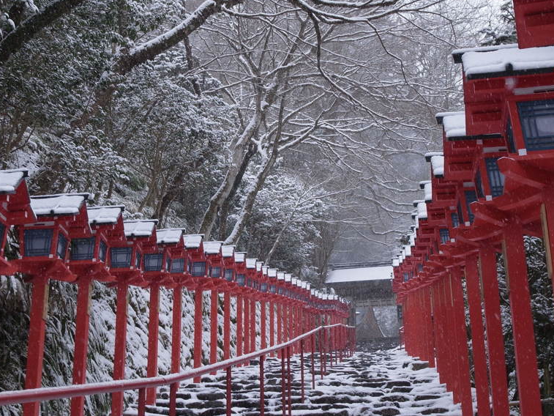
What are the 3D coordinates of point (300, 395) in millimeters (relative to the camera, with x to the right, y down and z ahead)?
(344, 2767, 8525)

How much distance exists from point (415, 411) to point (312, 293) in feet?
47.0

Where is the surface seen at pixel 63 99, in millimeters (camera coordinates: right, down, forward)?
(-3010, -1520, 8143)

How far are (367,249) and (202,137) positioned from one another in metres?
28.2

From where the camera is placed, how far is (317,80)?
1994 cm

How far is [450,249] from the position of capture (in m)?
6.15

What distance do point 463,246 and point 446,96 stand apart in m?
10.1

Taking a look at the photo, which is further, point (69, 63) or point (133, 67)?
point (133, 67)

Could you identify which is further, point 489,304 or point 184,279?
point 184,279

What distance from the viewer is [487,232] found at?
491 cm

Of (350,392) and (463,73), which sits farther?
(350,392)

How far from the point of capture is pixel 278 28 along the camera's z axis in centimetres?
1365

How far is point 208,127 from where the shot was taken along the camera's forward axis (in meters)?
13.2

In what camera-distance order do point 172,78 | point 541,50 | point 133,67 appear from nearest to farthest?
point 541,50 → point 133,67 → point 172,78

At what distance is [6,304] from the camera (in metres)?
6.70

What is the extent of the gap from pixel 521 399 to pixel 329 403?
4127mm

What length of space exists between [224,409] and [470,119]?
17.8 ft

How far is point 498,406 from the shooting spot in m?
4.79

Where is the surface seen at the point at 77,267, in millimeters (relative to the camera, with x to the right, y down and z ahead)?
(-2318, 694, 6701)

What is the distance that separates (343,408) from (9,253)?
4673 millimetres

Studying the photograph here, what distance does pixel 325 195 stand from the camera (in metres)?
24.3

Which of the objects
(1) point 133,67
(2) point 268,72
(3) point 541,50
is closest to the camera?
(3) point 541,50

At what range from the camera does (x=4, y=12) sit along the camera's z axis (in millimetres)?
6290
